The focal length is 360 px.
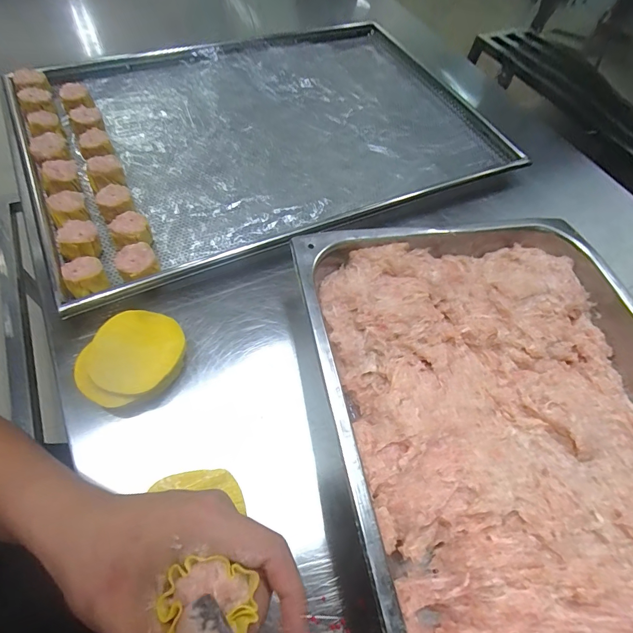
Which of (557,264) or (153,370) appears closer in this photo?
(153,370)

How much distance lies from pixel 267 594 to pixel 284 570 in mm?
30

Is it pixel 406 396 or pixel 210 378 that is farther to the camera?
pixel 210 378

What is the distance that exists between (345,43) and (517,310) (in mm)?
595

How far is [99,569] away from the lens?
0.568ft

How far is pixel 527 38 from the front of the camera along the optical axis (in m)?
1.49

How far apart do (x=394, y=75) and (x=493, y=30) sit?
114.1 cm

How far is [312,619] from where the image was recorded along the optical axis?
0.851ft

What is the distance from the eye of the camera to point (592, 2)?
1.35 metres

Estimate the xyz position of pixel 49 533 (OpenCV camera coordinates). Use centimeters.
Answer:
(-14.6, 11.9, 19.2)

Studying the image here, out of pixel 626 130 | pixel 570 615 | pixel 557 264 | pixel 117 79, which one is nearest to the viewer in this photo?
pixel 570 615

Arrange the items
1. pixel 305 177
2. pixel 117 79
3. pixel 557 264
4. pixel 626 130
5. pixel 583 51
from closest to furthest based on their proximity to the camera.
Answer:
pixel 557 264 < pixel 305 177 < pixel 117 79 < pixel 626 130 < pixel 583 51

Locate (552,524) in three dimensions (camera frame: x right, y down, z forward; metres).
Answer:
(0.171, 0.152, 0.268)

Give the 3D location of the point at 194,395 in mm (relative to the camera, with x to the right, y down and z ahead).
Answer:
(-113, 73, 331)

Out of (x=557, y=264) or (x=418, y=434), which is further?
(x=557, y=264)

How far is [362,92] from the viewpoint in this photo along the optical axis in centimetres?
61.6

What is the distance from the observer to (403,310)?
1.078ft

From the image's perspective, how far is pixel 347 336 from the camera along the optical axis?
1.069 feet

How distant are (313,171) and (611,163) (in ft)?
4.37

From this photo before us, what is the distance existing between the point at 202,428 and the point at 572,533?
30.6cm

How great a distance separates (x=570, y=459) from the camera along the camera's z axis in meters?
0.30

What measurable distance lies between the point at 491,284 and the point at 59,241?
0.43 m

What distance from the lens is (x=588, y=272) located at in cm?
39.6
